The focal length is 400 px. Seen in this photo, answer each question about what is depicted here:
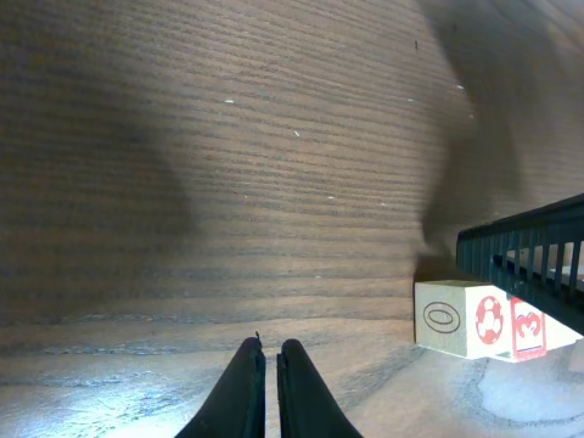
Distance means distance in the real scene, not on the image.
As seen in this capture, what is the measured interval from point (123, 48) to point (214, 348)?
0.358ft

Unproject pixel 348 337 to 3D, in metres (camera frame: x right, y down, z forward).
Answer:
(0.025, 0.052, 0.175)

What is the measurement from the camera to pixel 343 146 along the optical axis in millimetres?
181

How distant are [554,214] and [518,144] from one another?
12.2 cm

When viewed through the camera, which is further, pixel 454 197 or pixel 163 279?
pixel 454 197

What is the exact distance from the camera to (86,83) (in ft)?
0.405

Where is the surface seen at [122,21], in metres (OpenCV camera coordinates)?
(-0.058, -0.067, 0.131)

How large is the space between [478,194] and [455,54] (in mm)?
81

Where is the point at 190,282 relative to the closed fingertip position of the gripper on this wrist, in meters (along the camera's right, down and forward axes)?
(-0.030, -0.011, 0.043)

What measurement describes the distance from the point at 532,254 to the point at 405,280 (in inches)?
2.14

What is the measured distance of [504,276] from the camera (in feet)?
0.574

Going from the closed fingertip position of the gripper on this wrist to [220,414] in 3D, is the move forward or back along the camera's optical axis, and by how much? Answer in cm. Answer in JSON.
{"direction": "back", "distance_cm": 3.5}

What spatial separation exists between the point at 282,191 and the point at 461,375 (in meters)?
0.144

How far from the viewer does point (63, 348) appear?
11.5 cm

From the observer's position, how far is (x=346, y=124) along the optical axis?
0.598 feet

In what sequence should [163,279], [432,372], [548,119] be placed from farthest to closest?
[548,119] → [432,372] → [163,279]

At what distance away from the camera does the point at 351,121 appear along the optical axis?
184 mm

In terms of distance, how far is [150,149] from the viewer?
0.133m

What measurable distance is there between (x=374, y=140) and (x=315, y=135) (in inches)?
1.35

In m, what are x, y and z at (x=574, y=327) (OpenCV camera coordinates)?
(0.110, 0.043, 0.159)

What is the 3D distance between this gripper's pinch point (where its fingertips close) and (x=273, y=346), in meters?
0.061

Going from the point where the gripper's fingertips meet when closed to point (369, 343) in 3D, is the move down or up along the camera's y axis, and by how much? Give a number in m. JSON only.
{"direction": "down", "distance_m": 0.023}

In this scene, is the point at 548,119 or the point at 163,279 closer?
the point at 163,279

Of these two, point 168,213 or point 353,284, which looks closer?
point 168,213

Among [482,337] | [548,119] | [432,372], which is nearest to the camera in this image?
[482,337]

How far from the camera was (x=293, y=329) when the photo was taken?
0.160 metres

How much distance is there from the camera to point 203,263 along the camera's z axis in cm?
14.1
